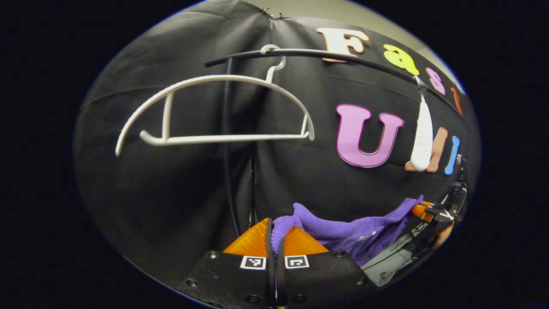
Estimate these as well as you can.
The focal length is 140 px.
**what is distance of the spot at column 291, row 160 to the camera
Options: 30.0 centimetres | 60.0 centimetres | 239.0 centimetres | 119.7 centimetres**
60.0 centimetres

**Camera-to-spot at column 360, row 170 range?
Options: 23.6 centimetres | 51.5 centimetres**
51.5 centimetres

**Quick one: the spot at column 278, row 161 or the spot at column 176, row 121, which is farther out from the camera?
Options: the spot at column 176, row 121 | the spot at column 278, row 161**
the spot at column 278, row 161

